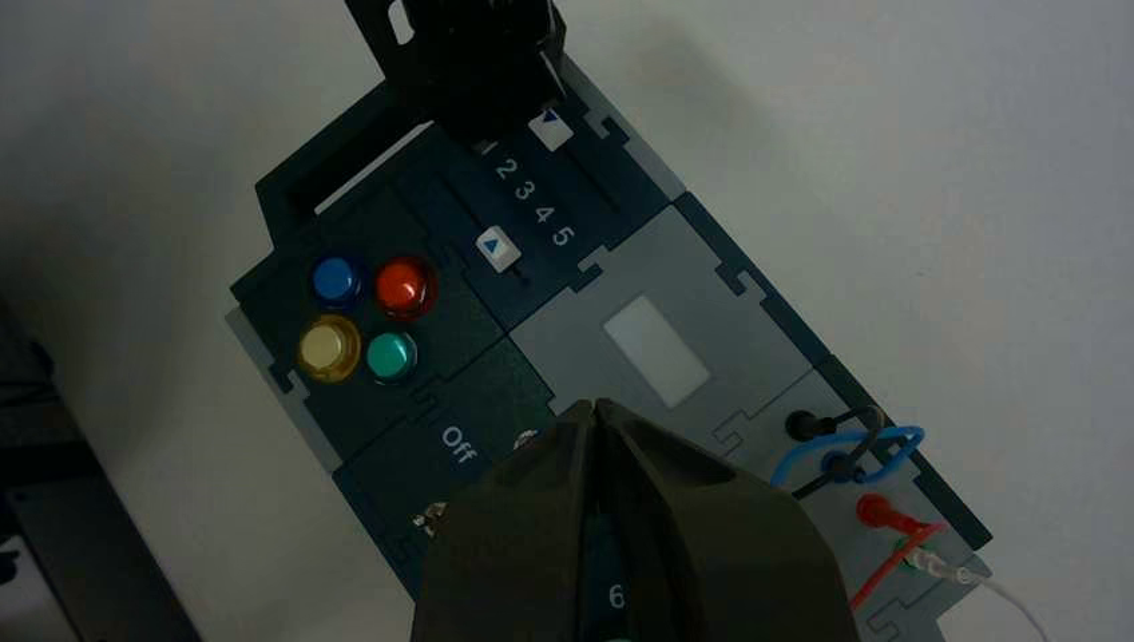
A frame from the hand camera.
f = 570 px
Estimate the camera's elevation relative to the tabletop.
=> 0.349 meters
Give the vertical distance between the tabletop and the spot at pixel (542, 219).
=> 0.087 meters
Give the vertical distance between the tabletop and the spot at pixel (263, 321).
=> 0.085 meters
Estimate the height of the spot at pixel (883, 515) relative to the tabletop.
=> 0.092 meters
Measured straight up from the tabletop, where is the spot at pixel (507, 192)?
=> 0.087 meters
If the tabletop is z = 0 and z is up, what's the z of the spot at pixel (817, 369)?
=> 0.085 meters
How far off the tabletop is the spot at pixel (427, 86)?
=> 0.206 meters
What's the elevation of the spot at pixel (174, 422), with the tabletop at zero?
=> 0.000 meters
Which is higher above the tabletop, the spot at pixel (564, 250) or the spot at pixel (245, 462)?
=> The spot at pixel (564, 250)
